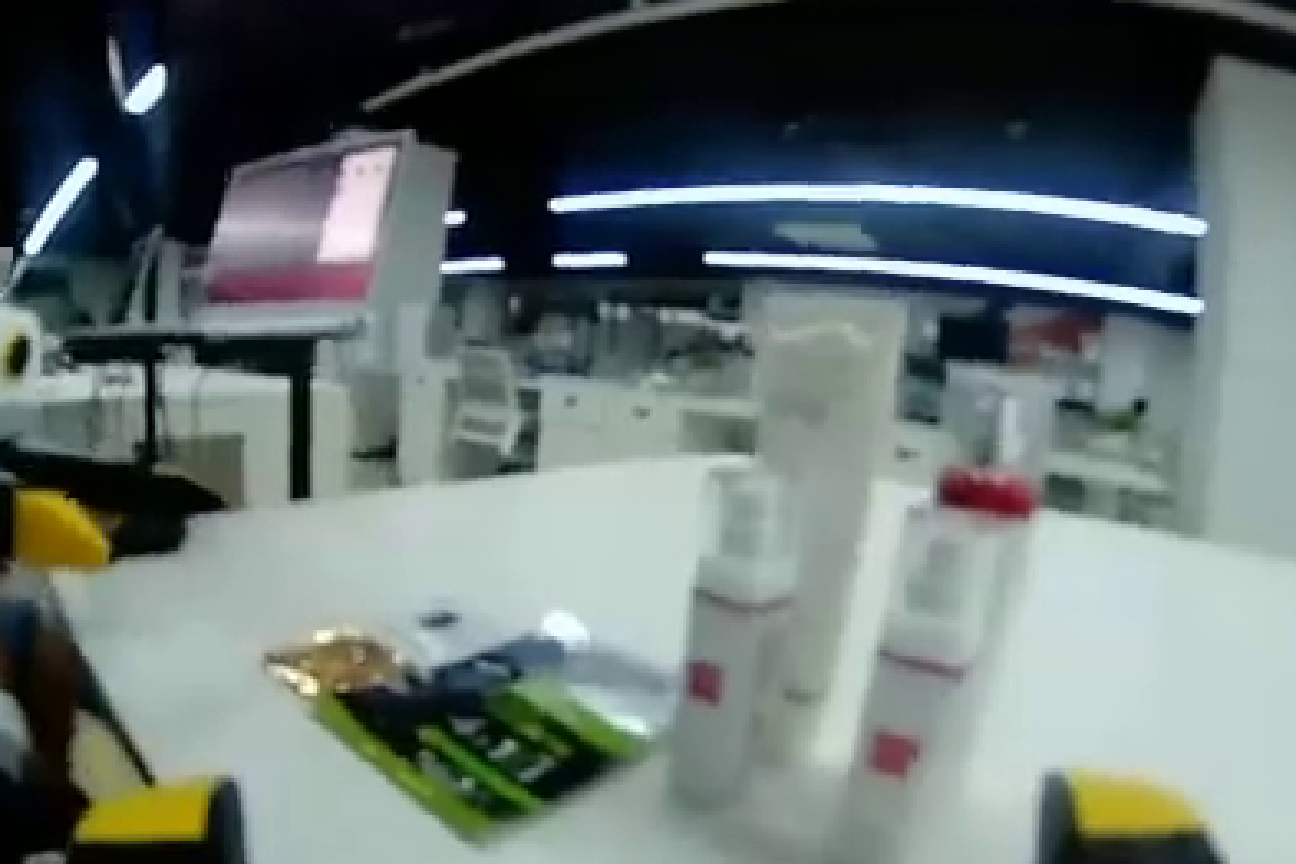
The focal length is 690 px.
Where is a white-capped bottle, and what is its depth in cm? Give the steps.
Position in the image: (750, 562)
Endpoints: (689, 630), (780, 644)
Span in the image = sqrt((780 - 689)^2 + (644 - 630)^2) = 92 px
Physical span: about 3.1 cm
Depth = focal length * physical span / span in the image = 690 * 3.1 / 92 = 23.2 cm
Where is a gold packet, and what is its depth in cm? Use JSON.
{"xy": [338, 661], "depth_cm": 31.9}
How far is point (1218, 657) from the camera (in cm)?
38.9
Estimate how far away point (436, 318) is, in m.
4.20
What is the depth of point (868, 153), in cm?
412.3
